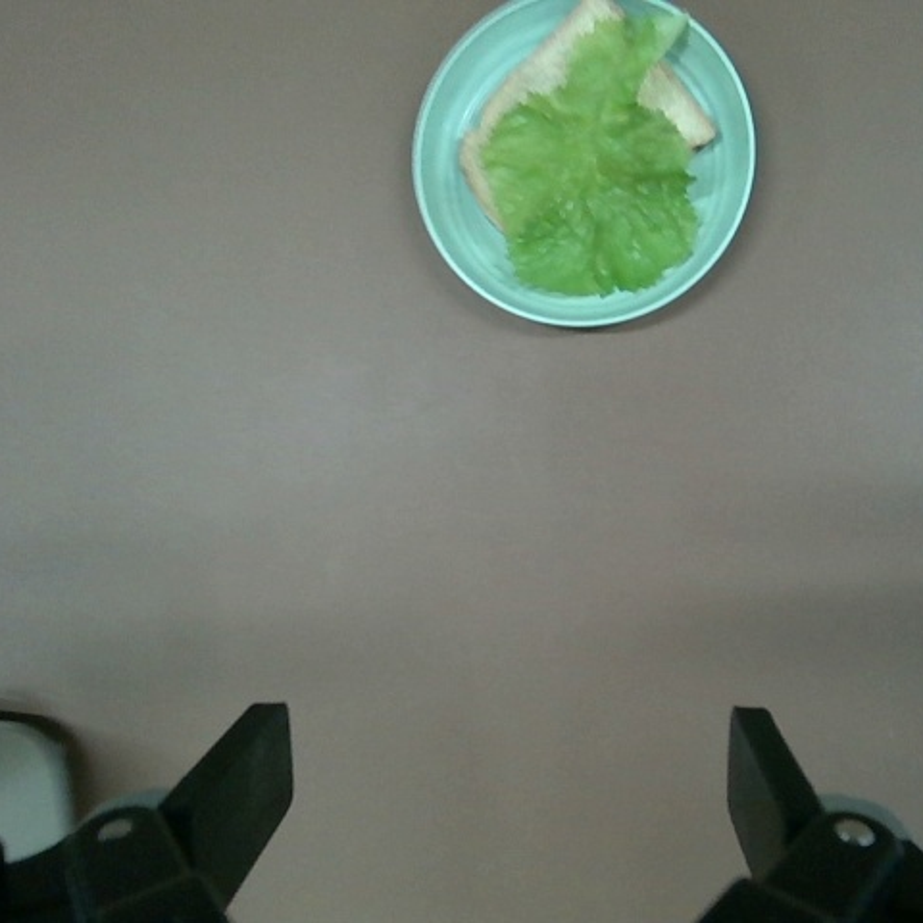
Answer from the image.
The gap between the jaw tips and the blue plate near <514, 29> is about 42.2 cm.
